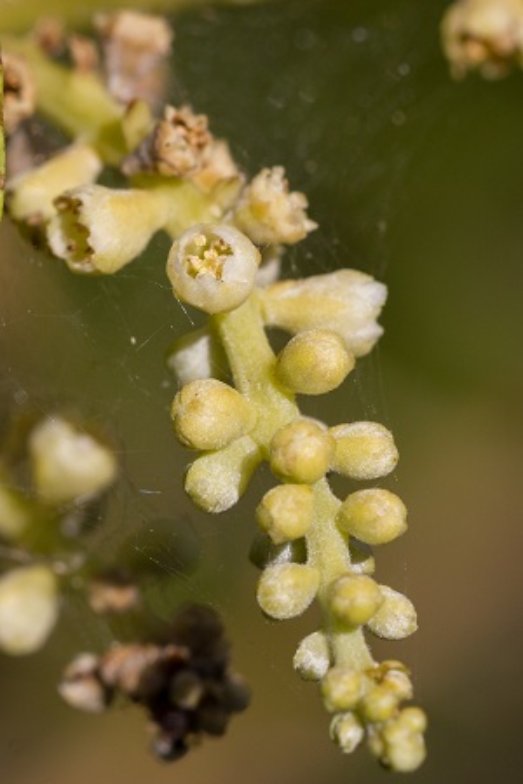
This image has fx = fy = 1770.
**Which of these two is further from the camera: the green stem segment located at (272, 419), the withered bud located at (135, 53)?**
withered bud

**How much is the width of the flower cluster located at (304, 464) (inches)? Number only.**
0.3

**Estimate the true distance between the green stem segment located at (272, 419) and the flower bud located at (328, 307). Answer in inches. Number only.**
0.3

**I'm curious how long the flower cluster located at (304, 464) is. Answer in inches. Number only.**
0.8

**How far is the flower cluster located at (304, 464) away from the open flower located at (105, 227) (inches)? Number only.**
0.6

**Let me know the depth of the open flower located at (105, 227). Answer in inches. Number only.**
2.8

